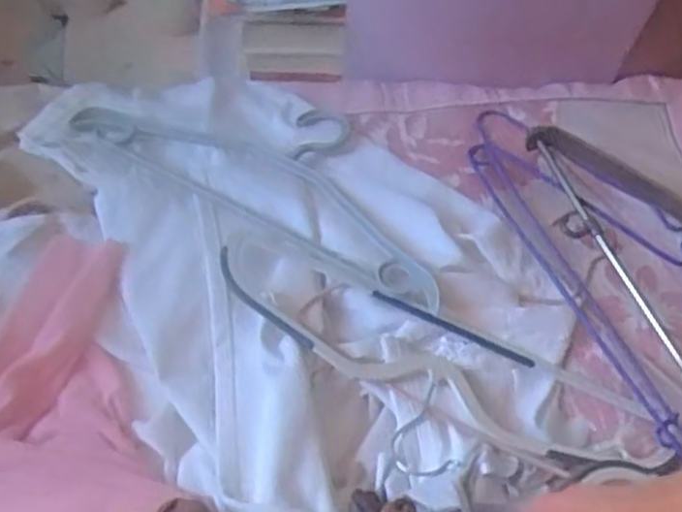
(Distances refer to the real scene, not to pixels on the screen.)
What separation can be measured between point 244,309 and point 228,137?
0.209 meters

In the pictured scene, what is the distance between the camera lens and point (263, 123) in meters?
0.749

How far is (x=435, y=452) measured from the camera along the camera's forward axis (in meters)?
0.550

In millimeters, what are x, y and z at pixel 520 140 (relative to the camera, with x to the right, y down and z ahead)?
(180, -116, 741)

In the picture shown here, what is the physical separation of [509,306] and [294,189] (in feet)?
0.736

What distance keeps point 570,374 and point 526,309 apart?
0.065 meters

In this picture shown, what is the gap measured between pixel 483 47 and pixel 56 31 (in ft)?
2.709

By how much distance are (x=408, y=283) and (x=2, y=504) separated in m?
0.345

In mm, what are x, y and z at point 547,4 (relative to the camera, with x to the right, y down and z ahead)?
(199, -241, 710)

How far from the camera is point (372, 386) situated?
58.9 centimetres

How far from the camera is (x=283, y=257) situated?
0.635m

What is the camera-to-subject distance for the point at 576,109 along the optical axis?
0.752 meters

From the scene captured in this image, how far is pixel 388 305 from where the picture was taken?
0.626 meters

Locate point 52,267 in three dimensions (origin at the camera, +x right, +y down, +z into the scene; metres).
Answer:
(-0.242, 0.009, 0.623)

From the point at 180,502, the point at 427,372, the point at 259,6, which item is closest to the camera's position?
the point at 180,502

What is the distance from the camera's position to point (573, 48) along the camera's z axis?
2.477 ft

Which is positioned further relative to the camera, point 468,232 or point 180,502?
point 468,232

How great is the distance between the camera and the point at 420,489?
1.733ft

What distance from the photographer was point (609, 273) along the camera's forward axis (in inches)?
26.89

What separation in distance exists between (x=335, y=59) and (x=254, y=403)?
715 mm

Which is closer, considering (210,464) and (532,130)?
(210,464)

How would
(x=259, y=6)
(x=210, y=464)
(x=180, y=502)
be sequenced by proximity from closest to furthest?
(x=180, y=502) < (x=210, y=464) < (x=259, y=6)

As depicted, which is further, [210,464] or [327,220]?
[327,220]
